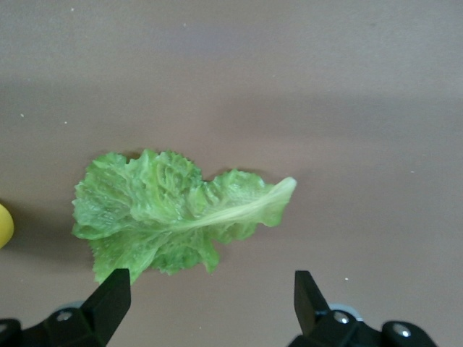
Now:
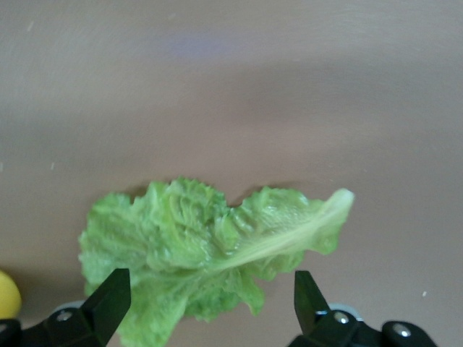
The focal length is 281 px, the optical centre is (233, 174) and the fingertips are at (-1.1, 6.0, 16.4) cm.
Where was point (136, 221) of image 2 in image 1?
[128, 178]
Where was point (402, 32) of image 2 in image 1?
[354, 71]
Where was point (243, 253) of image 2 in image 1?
[208, 217]
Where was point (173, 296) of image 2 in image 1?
[146, 244]
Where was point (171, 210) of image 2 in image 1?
[156, 175]
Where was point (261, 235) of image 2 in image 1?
[224, 205]
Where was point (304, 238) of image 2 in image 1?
[255, 209]
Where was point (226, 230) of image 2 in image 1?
[198, 198]
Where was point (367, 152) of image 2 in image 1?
[317, 156]
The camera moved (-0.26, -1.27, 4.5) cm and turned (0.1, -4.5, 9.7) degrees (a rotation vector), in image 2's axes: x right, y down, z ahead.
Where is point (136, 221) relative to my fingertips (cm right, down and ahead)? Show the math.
Same point in image 1: (128, 178)
Lens distortion: small
With the camera's turn undone = (128, 178) rotated by (-0.1, 4.5, -9.7) degrees = (155, 194)
Shift in y = 194 - 221 = -27 px
Pixels from centre = 194 - 174 = 20 px
Depth = (focal length × move down - pixels from centre × move ahead) / shift = (281 × (-1.27) - 20 × 4.5) / (-27) = (-356.87 - 90) / (-27) = -446.87 / (-27) = 16.6 cm
Right of the camera = (x - centre x) × depth / focal length = (136 - 233) × 16.6 / 281 = -5.7 cm
Down from the camera = (y - centre y) × depth / focal length = (221 - 174) × 16.6 / 281 = 2.8 cm
From the fingertips = (right, down, depth) - fingertips = (-5.7, 2.8, 16.6) - (-1.1, 6.0, 16.4) = (-4.6, -3.2, 0.2) cm
Between the fingers? no
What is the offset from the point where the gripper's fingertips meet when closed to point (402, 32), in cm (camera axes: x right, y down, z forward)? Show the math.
Same point in image 1: (354, 71)
Lens distortion: small
With the camera's turn undone = (354, 71) rotated by (-0.1, 4.5, -9.7) degrees = (361, 46)
Shift in x = 361 - 402 = -41 px
Pixels from centre = 361 - 233 = 128 px
Depth = (focal length × move right - pixels from centre × move ahead) / shift = (281 × (-0.26) - 128 × 4.5) / (-41) = (-73.06 - 576) / (-41) = -649.06 / (-41) = 15.8 cm
Right of the camera ≈ 9.6 cm
Down from the camera ≈ -8.1 cm
From the fingertips = (right, down, depth) - fingertips = (9.6, -8.1, 15.8) - (-1.1, 6.0, 16.4) = (10.7, -14.1, -0.6) cm
Between the fingers? no
